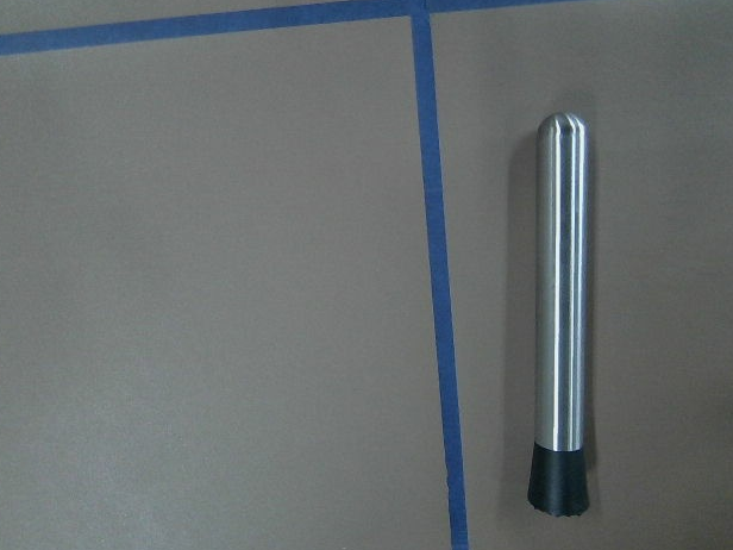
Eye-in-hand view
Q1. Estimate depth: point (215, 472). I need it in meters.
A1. 0.313

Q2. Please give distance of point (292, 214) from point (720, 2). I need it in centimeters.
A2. 24.5

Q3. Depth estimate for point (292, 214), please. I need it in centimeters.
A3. 29.3

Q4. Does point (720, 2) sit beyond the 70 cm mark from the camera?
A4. no

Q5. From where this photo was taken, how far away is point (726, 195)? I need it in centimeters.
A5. 29.6

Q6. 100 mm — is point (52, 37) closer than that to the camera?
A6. no

